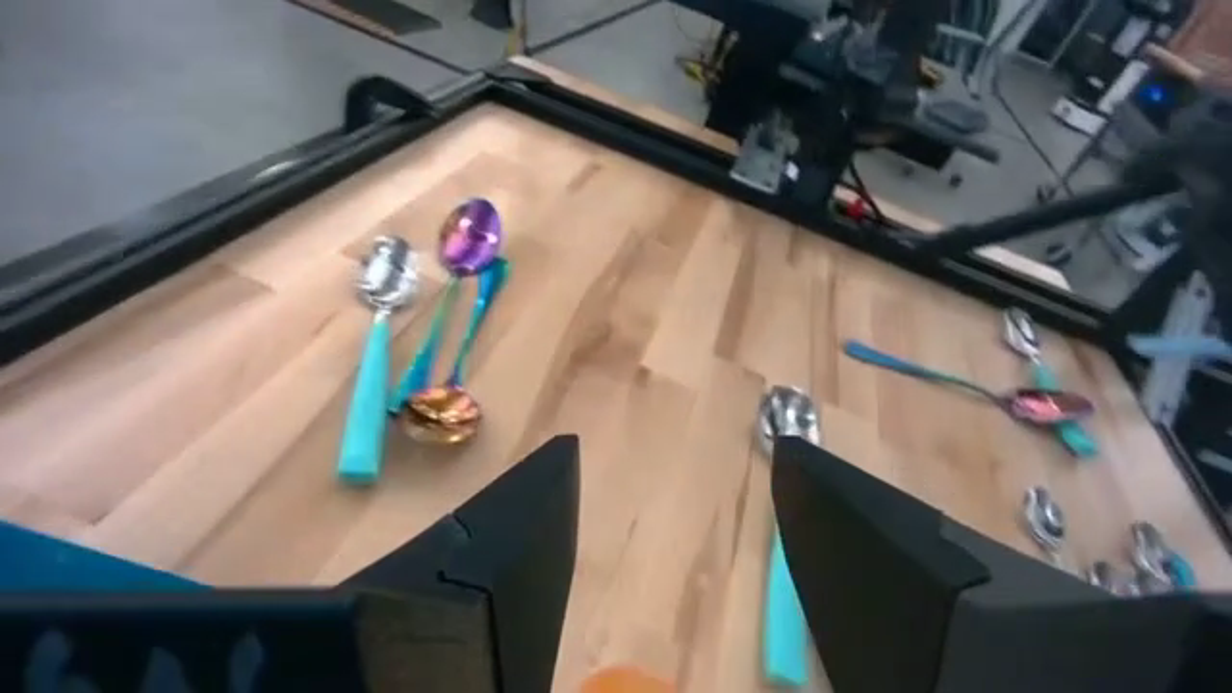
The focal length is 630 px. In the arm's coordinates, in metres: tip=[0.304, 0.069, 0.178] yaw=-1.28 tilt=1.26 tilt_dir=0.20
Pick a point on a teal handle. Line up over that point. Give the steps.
Teal handle: at (360, 451)
Spot straight below the gripper: below the picture
Error right in the picture ≈ -0.093 m
Error up in the picture ≈ 0.131 m
Picture right, in the arm's axes = (cos(yaw), sin(yaw)) = (cos(-1.28), sin(-1.28)) = (0.287, -0.958)
Picture up, in the arm's axes = (-sin(yaw), cos(yaw)) = (0.958, 0.287)
Move = error right × picture right + error up × picture up = -0.093 × (0.287, -0.958) + 0.131 × (0.958, 0.287) = (0.099, 0.127) m
Target = tip + move = (0.304, 0.069) + (0.099, 0.127) = (0.403, 0.196) m
Length of the move = √(0.099² + 0.127²) = 0.161 m
Lined up already (within 0.02 m)? 0.161 ≥ 0.02, so no
